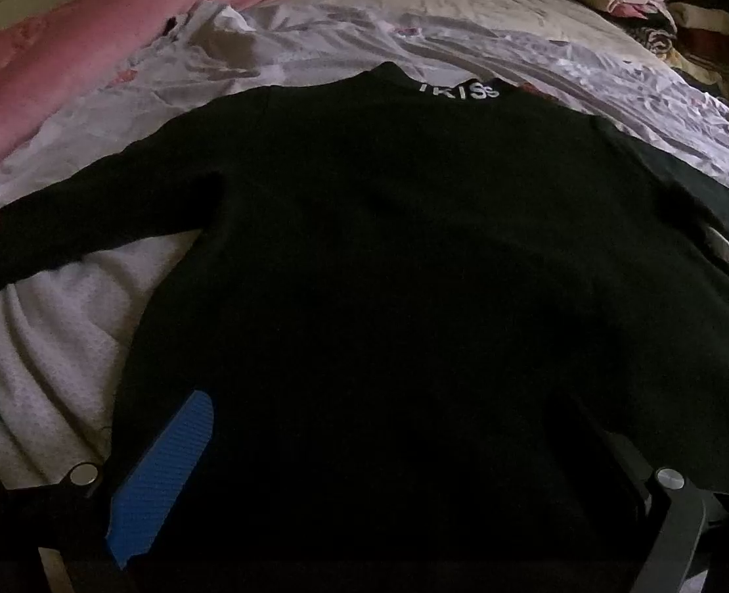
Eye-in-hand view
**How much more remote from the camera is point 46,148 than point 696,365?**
roughly 135 mm

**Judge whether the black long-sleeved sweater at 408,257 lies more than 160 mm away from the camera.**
yes

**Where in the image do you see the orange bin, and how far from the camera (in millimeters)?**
There isn't an orange bin in this view.

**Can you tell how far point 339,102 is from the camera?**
roughly 326 mm

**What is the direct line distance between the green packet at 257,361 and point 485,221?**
This photo doesn't show any green packet.

